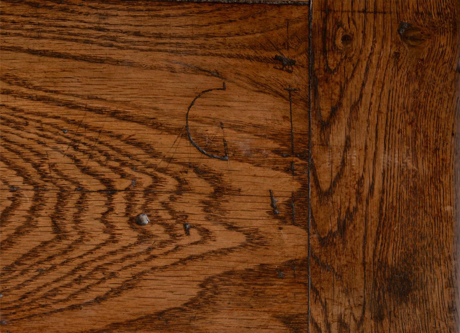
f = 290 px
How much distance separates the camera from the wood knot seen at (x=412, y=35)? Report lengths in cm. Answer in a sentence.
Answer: The wood knot seen at (x=412, y=35) appears at a camera distance of 16.8 cm.
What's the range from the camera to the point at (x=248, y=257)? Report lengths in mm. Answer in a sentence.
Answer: The z-distance from the camera to the point at (x=248, y=257) is 167 mm.
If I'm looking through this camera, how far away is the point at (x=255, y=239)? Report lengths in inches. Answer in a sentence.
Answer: From where the picture was taken, the point at (x=255, y=239) is about 6.6 in away.
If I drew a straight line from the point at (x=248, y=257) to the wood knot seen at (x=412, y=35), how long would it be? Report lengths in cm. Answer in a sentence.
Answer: The actual distance between the point at (x=248, y=257) and the wood knot seen at (x=412, y=35) is close to 15.7 cm.
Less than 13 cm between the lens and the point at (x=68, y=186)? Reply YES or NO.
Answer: NO
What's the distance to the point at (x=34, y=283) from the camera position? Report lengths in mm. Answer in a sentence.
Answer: The range from the camera to the point at (x=34, y=283) is 166 mm.
